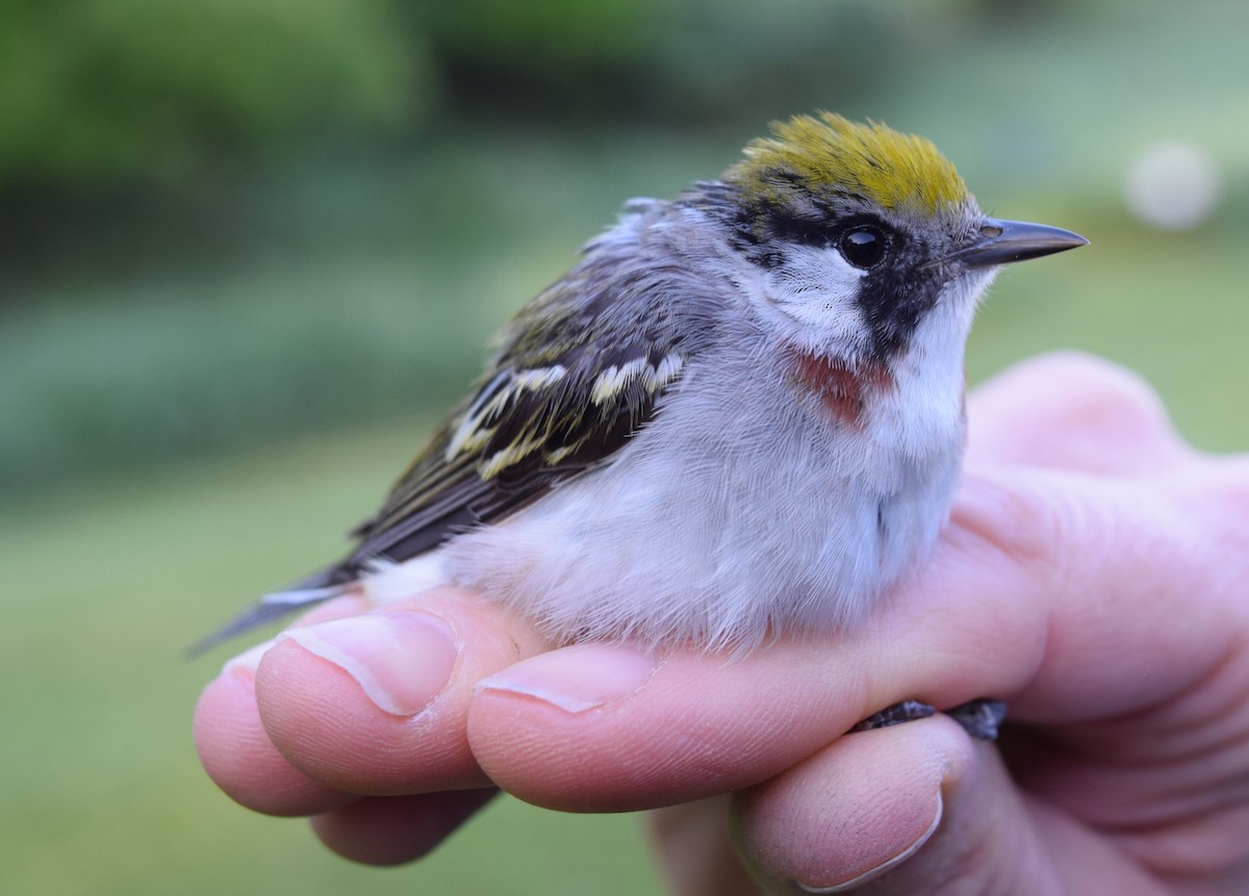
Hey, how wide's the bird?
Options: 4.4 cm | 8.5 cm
4.4 cm
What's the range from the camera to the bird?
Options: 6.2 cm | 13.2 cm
13.2 cm
